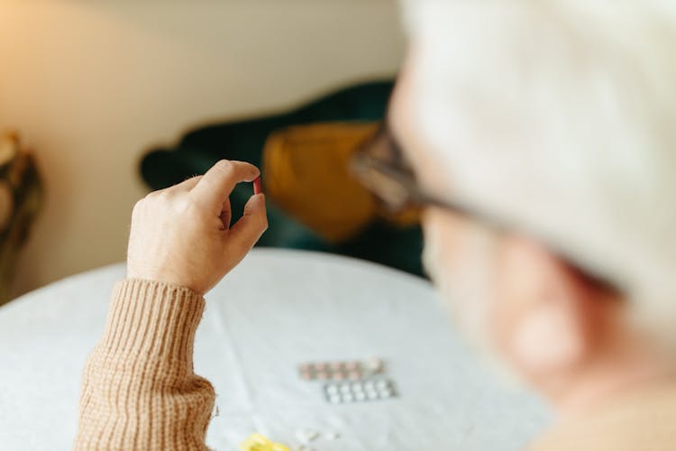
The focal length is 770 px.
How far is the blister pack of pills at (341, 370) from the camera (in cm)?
130.2
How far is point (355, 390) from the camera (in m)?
1.242
